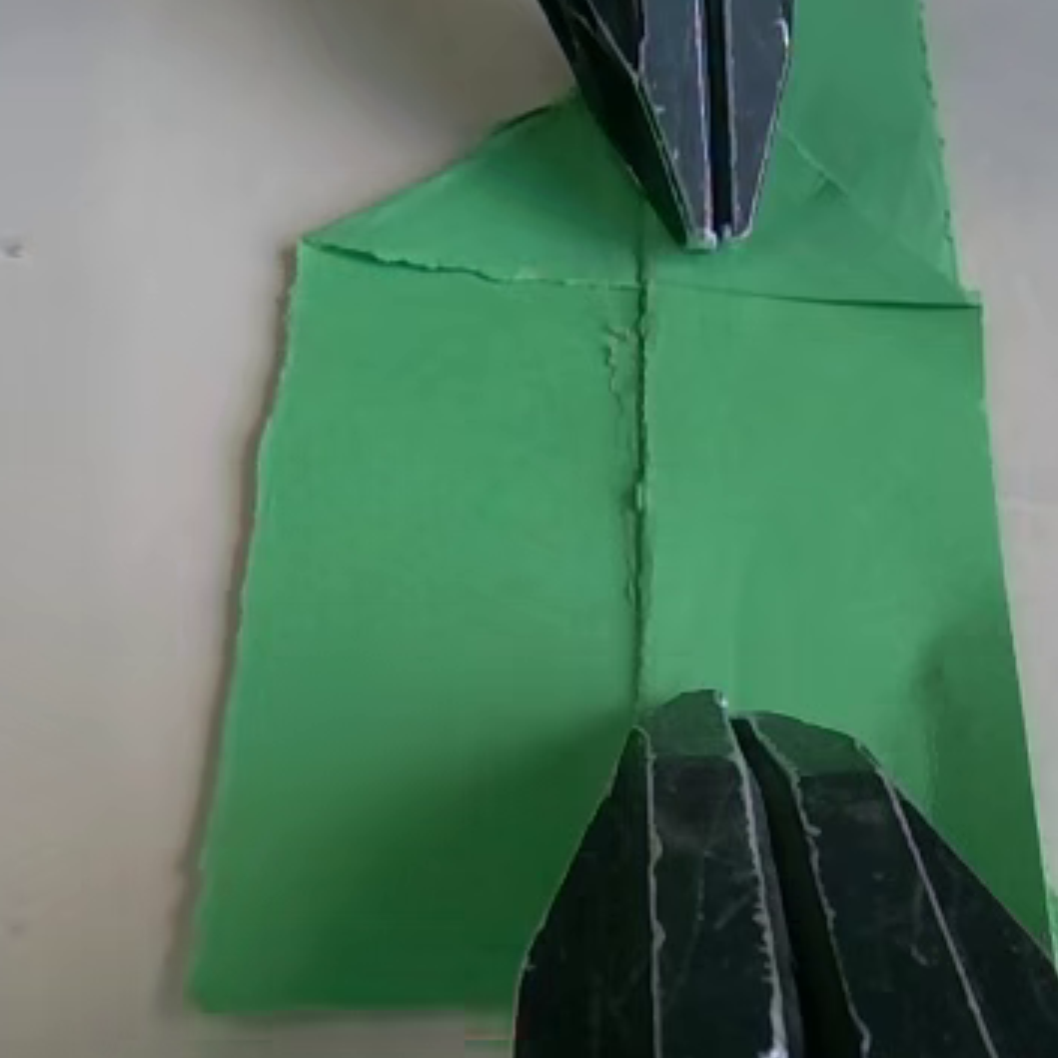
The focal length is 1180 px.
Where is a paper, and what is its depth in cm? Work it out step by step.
Position in the image: (591, 472)
Edges: (260, 504), (983, 420)
Size in the image = √((983 - 260)² + (504 - 420)²) = 728 px
Actual size ≈ 7.6 cm
Depth = focal length × actual size / size in the image = 1180 × 7.6 / 728 = 12.3 cm
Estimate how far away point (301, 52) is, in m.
0.141
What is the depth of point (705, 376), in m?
0.127
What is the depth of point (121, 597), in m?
0.110
